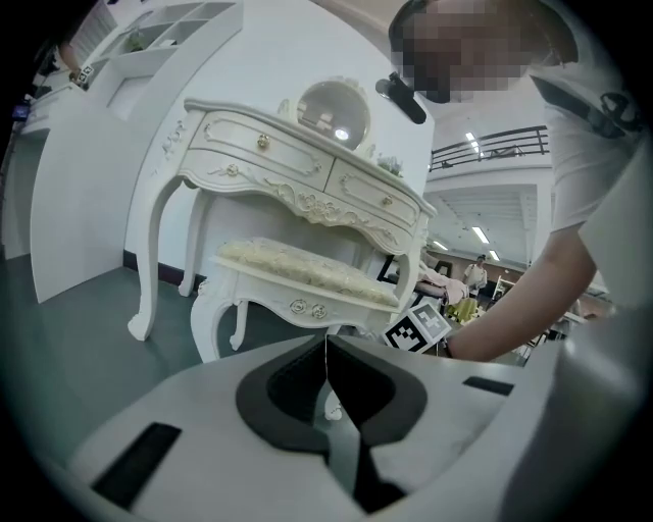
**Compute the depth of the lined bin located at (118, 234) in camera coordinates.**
I don't see a lined bin.

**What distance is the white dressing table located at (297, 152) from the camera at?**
About 366 mm

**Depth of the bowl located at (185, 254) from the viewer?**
I can't see the bowl here.

